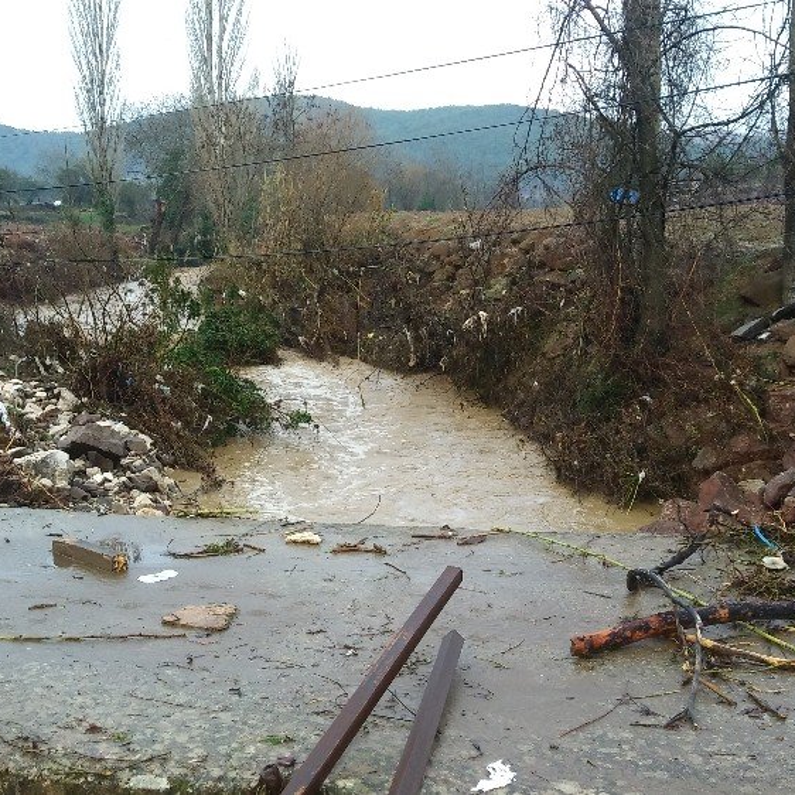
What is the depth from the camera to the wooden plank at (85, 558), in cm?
423.4
